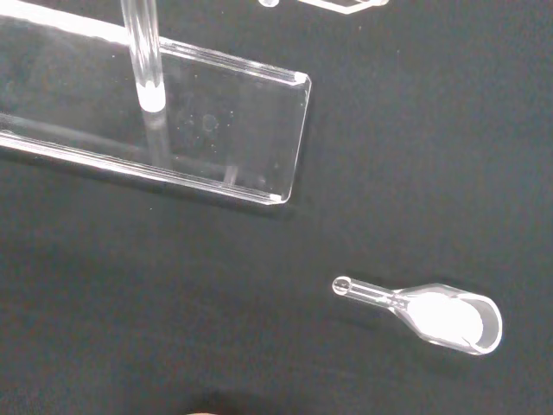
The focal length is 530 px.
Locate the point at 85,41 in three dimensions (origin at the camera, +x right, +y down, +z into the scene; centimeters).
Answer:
(-12.8, -11.1, 35.3)

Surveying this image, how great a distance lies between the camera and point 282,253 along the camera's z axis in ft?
1.089

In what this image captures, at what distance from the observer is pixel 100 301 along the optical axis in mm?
306

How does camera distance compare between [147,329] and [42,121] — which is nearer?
[147,329]

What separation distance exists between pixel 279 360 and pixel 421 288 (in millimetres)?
99

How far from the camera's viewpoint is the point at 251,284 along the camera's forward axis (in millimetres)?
323

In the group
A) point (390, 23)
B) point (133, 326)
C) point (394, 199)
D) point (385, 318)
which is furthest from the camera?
point (390, 23)

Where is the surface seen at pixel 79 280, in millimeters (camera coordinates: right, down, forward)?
(-115, 42, 307)

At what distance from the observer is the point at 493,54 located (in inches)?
16.02

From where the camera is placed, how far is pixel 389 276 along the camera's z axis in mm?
339

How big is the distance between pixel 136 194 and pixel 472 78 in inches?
10.17

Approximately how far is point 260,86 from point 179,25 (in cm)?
7.1

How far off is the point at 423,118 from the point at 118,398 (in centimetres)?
27.0

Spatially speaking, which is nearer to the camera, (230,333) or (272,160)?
(230,333)

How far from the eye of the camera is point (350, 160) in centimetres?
36.0

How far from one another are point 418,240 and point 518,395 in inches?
4.39

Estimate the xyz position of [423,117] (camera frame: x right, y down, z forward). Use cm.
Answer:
(10.4, -6.6, 38.0)

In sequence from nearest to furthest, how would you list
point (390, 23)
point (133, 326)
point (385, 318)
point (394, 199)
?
point (133, 326), point (385, 318), point (394, 199), point (390, 23)

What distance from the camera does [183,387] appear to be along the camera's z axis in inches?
11.75

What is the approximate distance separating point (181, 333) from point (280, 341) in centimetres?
5.8

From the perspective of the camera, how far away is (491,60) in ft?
1.328

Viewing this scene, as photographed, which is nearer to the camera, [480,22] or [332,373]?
[332,373]

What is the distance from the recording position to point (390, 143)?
36.9 cm
